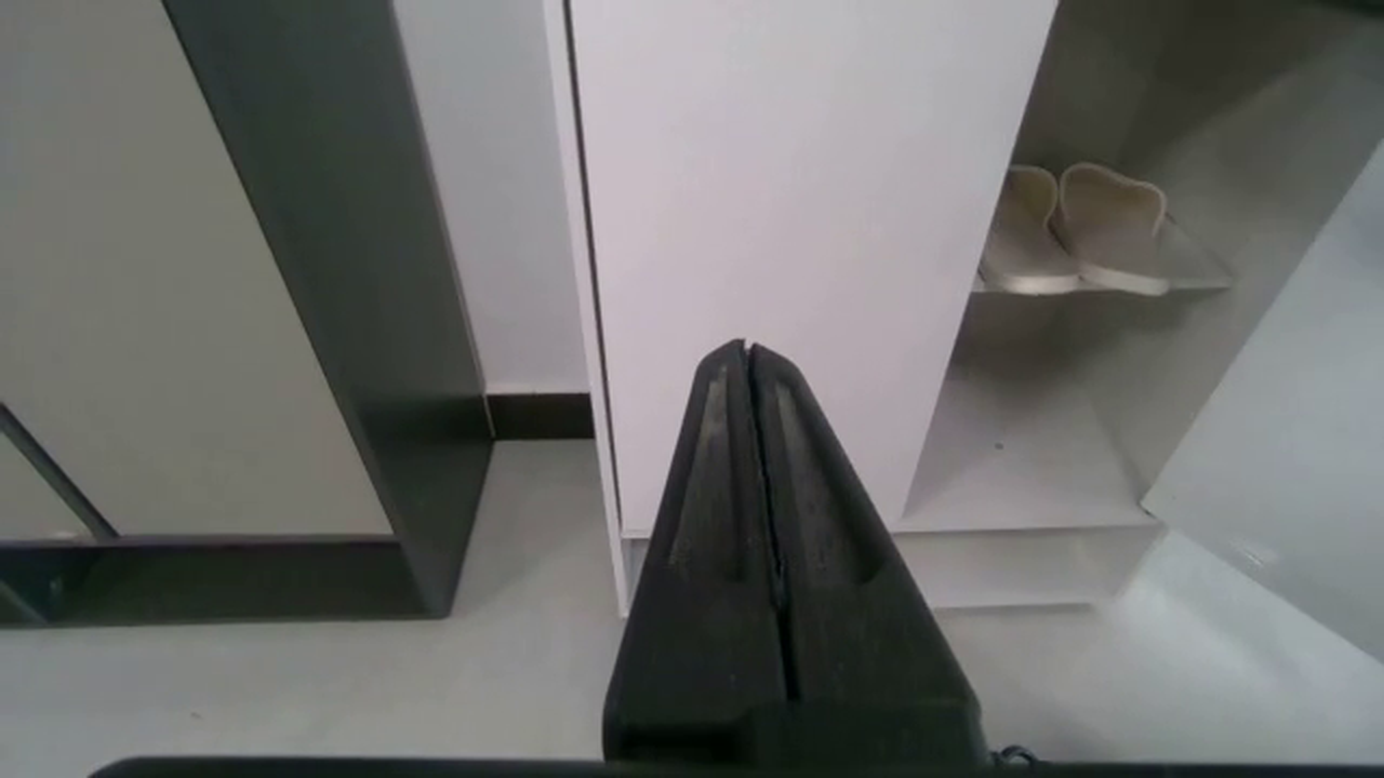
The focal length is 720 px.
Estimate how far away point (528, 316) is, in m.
0.788
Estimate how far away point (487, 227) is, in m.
0.717
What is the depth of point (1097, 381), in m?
0.707
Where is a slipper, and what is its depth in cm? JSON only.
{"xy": [1112, 206], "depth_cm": 57.1}
